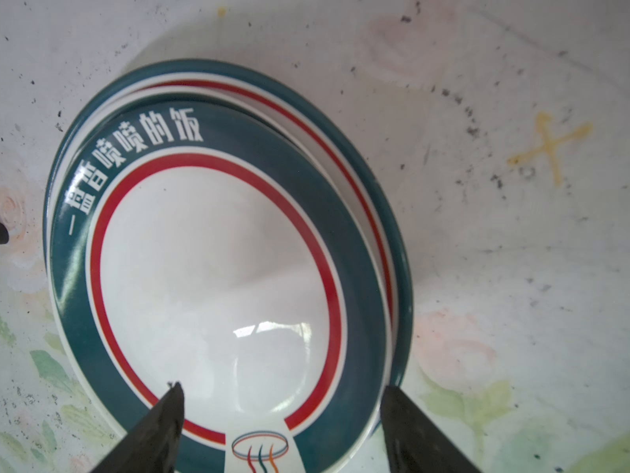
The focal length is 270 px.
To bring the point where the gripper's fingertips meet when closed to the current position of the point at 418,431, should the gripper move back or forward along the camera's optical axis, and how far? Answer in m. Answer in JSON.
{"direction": "back", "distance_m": 0.019}

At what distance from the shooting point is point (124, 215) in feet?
0.41

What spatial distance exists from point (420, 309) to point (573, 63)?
10.2 cm

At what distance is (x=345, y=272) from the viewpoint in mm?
103

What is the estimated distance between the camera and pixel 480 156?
0.12 m

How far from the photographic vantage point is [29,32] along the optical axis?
0.480 ft

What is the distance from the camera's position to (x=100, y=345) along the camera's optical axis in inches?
5.52

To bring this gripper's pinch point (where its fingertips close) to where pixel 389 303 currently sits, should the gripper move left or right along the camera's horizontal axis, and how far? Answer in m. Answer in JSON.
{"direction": "right", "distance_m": 0.039}

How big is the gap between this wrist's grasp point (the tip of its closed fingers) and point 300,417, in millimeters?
43

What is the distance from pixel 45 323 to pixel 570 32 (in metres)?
0.35

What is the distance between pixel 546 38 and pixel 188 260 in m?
0.17

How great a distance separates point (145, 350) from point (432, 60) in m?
0.20

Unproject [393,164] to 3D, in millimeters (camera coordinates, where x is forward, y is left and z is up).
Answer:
(125, -34, 30)

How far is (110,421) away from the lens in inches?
5.52

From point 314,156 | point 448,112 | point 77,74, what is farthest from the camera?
point 77,74

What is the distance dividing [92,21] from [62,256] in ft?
0.40

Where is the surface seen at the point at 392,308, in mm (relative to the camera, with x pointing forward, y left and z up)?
(102, -28, -25)

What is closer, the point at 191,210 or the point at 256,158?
the point at 256,158

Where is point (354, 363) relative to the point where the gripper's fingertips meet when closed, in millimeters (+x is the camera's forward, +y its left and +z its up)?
(18, -28, 6)

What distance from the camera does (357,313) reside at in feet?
0.34

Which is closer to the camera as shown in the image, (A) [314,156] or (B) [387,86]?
(A) [314,156]

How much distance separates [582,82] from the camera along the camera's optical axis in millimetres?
111

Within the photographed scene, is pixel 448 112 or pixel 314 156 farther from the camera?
pixel 448 112

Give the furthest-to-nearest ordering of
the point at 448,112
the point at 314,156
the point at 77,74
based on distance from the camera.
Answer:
the point at 77,74
the point at 448,112
the point at 314,156

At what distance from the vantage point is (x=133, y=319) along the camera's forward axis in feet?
0.46

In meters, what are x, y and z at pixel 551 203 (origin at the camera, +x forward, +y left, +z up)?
(0.119, -0.093, 0.012)
